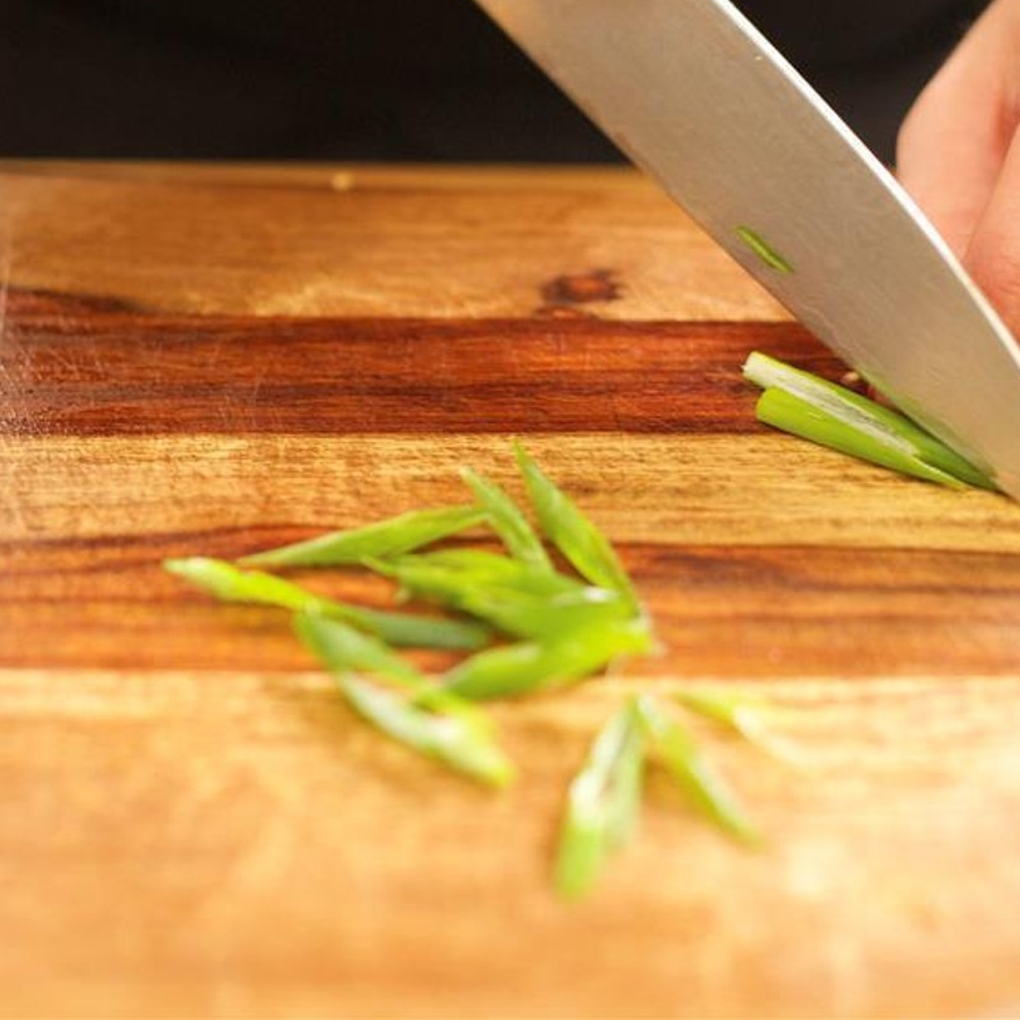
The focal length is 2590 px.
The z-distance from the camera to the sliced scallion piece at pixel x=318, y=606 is 446 mm.
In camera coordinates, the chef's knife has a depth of 508 mm.
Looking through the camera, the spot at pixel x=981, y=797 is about 415 mm away.
